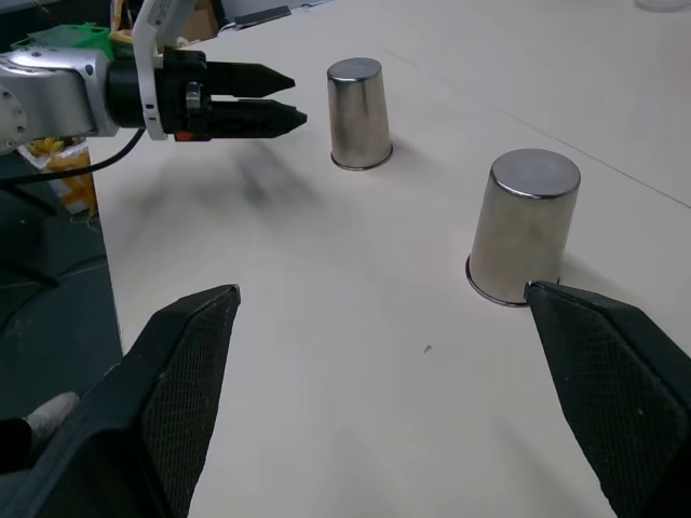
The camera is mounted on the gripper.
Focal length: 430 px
Depth check: which is nearer the camera, the point at (599, 172) or the point at (573, 310)? Tell me briefly. The point at (573, 310) is closer.
Need to know if the point at (646, 334) is further from the camera than the point at (236, 94). Write 1 for yes and 0 for no. 0
For this image, determine the depth of the point at (209, 185). Tell me briefly. The point at (209, 185) sits about 0.392 m away.
Need depth of the point at (292, 195) from the camera. Tell me briefly. Depth: 0.366 m.
From where this photo was taken, how far away is the point at (165, 246)? Tell me briefly. 0.341 m.
Tell me how far it is between the point at (165, 246) and the point at (292, 195). Tell me briefly. Looks like 0.111 m.
